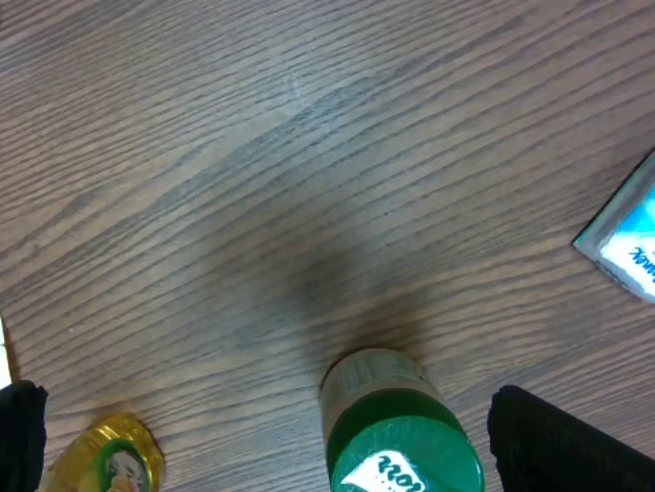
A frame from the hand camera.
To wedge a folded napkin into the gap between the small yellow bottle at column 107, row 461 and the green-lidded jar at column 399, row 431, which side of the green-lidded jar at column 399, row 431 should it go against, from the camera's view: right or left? Left
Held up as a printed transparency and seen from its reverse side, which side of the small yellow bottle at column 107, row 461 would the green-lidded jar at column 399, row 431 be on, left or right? Left
